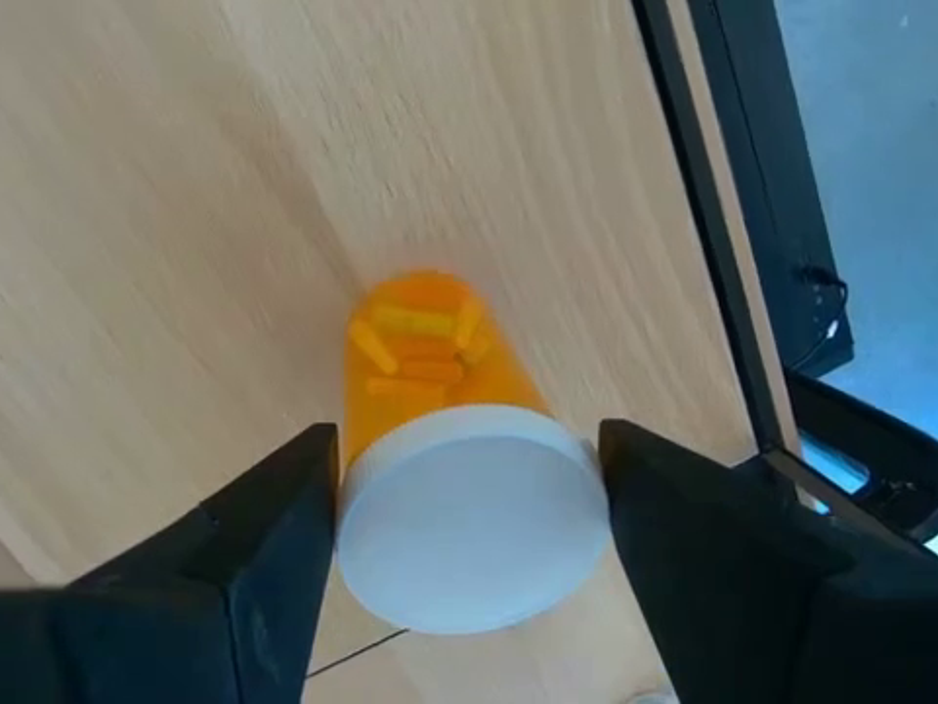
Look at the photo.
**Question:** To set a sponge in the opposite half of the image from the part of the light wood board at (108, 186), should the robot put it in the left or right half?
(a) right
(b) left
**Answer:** a

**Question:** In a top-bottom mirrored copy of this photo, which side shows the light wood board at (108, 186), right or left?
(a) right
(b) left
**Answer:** b

